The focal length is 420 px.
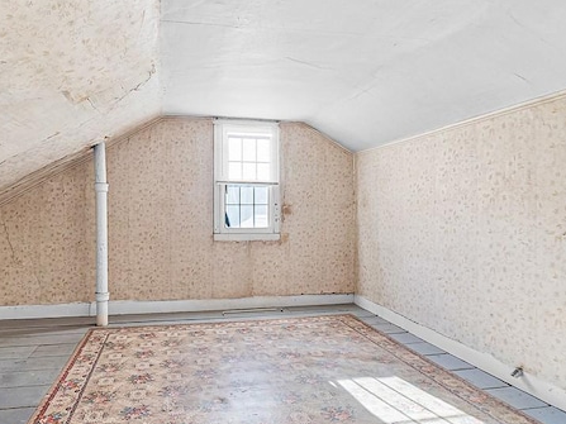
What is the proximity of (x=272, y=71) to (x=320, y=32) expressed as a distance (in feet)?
2.54

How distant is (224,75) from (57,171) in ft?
7.49

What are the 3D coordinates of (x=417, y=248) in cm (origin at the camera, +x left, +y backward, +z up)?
(-122, -405, -34)

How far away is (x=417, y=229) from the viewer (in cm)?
405

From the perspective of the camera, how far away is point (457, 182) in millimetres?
3505

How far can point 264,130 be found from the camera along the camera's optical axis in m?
4.98

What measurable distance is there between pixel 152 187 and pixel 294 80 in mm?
2124

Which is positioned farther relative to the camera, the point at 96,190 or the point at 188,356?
the point at 96,190

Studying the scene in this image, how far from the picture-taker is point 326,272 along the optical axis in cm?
521

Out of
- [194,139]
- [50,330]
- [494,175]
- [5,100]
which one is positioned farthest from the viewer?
[194,139]

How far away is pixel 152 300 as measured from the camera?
460 centimetres

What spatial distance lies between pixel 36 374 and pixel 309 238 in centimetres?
320

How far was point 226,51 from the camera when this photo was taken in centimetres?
270

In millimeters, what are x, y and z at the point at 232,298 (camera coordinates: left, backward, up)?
(601, -4875, -1001)

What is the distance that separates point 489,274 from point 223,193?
2795 millimetres

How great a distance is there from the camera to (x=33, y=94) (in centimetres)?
205

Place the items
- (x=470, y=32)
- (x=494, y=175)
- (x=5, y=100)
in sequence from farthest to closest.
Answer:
(x=494, y=175) → (x=470, y=32) → (x=5, y=100)

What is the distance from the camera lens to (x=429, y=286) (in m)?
3.85

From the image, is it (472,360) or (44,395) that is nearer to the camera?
(44,395)

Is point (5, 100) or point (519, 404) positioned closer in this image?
point (5, 100)

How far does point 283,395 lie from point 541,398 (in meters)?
1.57

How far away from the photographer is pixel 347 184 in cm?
529

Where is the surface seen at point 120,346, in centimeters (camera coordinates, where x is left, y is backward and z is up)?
(139, -349, -115)
